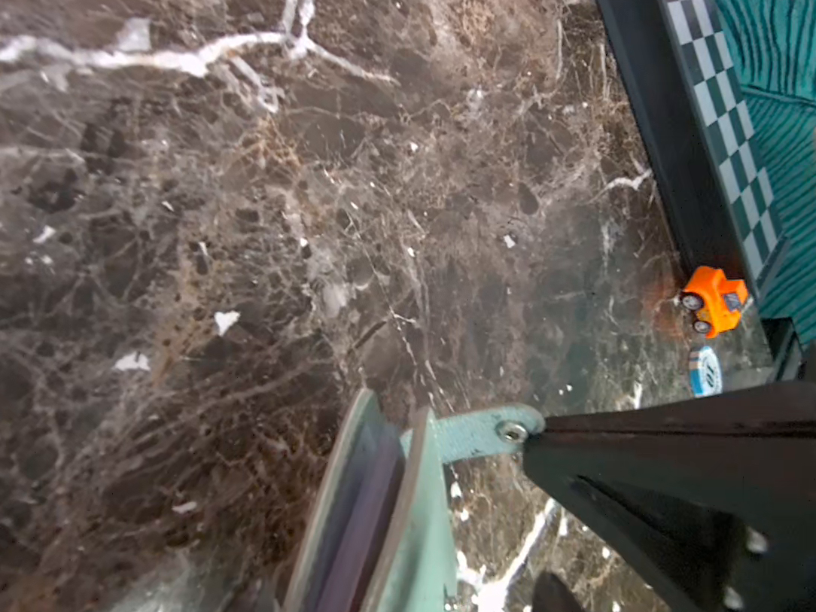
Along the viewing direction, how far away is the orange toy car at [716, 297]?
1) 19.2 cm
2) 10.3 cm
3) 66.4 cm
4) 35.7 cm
4
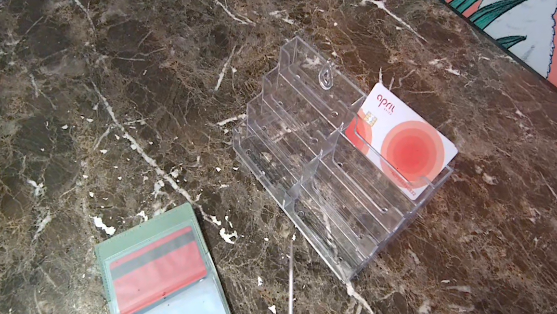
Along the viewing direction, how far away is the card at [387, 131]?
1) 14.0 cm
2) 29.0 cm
2
